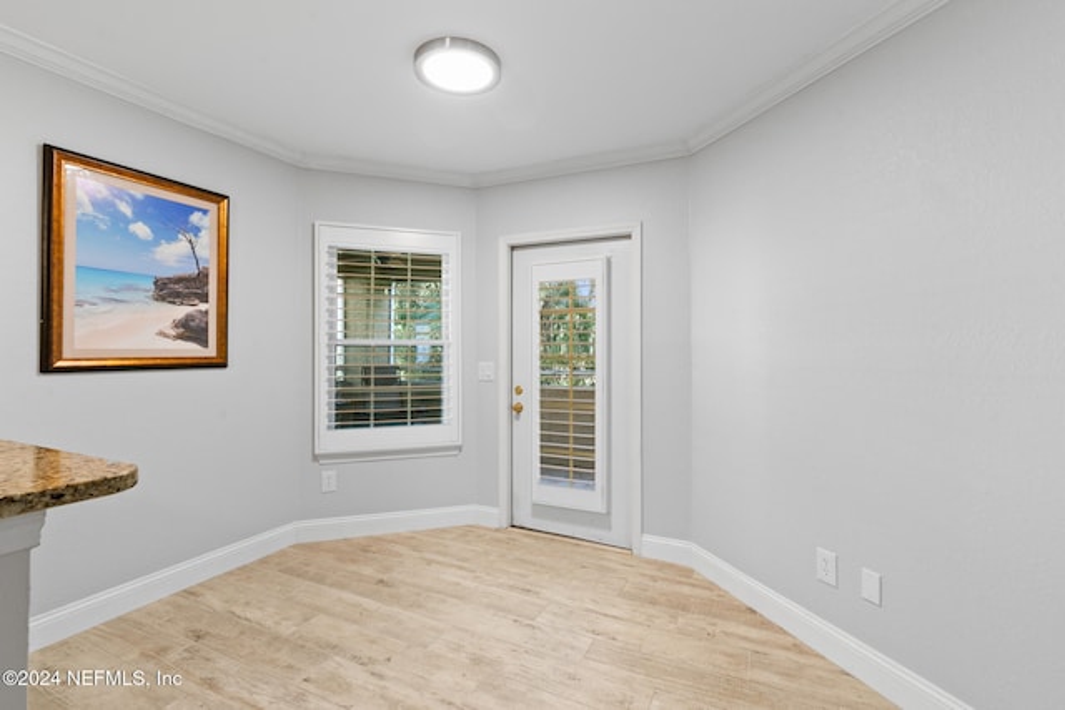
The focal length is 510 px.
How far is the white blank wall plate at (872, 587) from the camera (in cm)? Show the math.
Edges: (871, 569), (870, 603)
Real size ≈ 12.8 cm
Apparent size = √((871 − 870)² + (603 − 569)²) = 34 px
Depth = focal length × real size / apparent size = 510 × 12.8 / 34 = 192.0 cm
